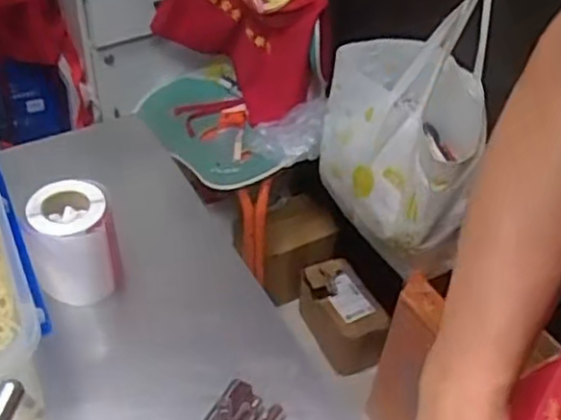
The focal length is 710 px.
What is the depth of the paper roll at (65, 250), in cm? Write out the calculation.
Opposite edges: (72, 179), (73, 306)
Physical size ≈ 11.9 cm
Size in pixels = √((73 - 72)² + (306 - 179)²) = 127 px
Depth = focal length × physical size / size in pixels = 710 × 11.9 / 127 = 66.5 cm
